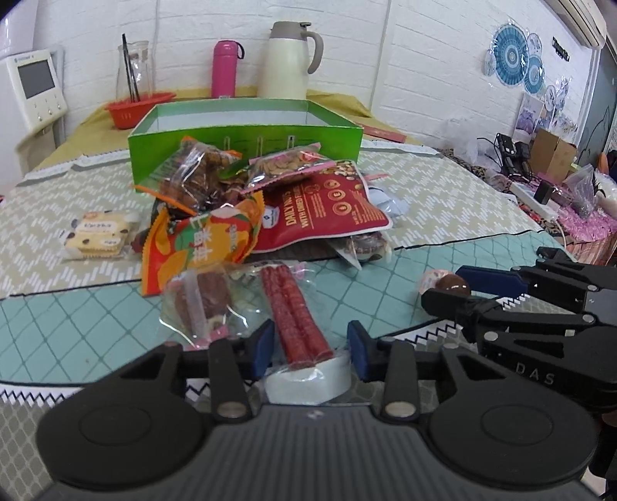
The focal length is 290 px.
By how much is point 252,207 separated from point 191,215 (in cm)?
5.0

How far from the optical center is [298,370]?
0.450 feet

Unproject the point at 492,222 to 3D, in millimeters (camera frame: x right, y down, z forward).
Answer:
(242, -48, 345)

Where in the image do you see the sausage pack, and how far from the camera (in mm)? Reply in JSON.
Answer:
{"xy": [297, 316], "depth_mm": 162}

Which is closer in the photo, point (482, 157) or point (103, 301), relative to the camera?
point (103, 301)

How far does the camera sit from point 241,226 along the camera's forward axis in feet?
0.636

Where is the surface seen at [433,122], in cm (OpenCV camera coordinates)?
(44.2, -51.3, 95.4)

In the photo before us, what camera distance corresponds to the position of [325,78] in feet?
2.438

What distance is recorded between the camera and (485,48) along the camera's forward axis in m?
0.784

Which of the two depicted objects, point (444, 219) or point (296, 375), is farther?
point (444, 219)

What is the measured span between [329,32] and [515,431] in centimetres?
91.7

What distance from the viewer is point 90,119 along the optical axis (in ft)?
1.746

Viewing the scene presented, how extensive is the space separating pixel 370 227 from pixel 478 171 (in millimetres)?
822

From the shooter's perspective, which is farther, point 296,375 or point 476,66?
point 476,66

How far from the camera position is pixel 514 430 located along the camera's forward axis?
0.044m

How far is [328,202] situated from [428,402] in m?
0.168

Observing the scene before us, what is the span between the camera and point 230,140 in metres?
0.281

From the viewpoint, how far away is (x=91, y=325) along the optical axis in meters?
0.143
